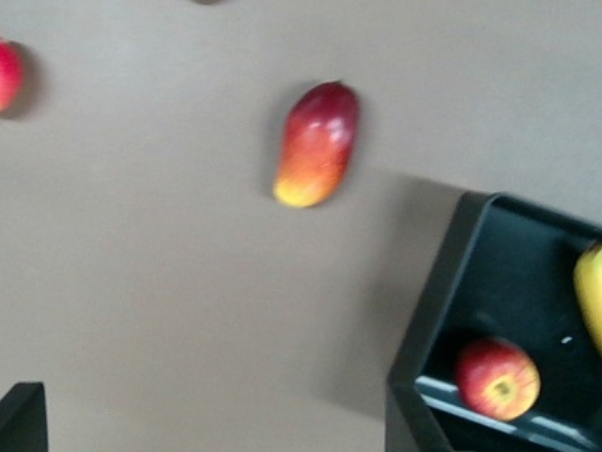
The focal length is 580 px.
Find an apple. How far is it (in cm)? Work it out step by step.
Location: (496, 376)
Endpoints: (480, 412), (513, 345)
Size in the image = sqrt((513 - 480)^2 + (412 - 345)^2) = 75 px
Physical size: about 6.8 cm
Distance from the camera = focal length * physical size / size in the image = 580 * 6.8 / 75 = 52.6 cm
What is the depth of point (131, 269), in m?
0.608
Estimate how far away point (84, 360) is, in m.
0.627
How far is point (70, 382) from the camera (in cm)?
63.1
